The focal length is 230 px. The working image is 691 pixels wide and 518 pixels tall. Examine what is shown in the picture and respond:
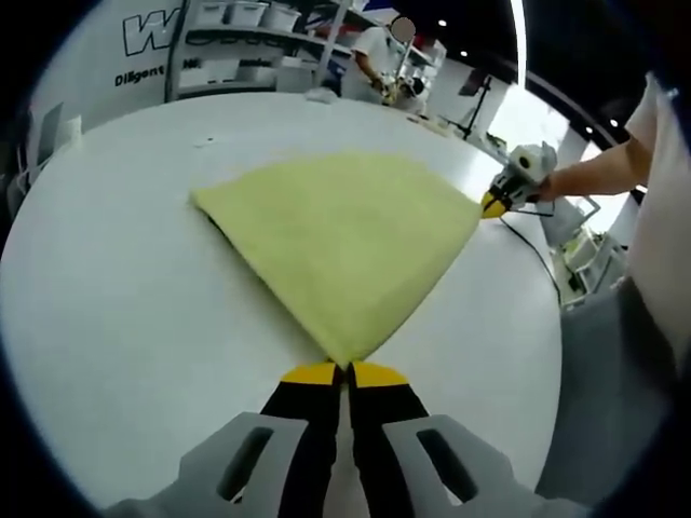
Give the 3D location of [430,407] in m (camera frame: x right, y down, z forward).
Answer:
(0.051, 0.095, 0.118)

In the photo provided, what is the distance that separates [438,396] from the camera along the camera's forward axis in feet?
0.406

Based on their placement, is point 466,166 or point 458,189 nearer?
point 458,189

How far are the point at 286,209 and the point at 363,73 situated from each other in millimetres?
1528

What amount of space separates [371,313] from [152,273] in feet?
0.531

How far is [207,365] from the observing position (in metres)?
0.099

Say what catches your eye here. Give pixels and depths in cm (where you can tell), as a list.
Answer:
- yellow-green garment (340, 232): 19.6 cm
- cable (533, 249)
- round white table (119, 324)

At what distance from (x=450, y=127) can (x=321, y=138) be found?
1678 mm

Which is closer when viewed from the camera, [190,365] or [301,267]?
[190,365]

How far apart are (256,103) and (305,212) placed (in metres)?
0.618

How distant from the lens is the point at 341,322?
13.9cm

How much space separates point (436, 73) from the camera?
3.553 m

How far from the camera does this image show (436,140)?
2.798 ft

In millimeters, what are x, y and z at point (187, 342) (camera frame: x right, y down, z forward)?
(-94, 49, 102)

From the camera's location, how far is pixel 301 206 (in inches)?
8.14

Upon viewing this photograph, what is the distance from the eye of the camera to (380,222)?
225mm

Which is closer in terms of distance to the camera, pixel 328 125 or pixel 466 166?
pixel 328 125

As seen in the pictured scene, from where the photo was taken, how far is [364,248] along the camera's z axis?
19.1 centimetres
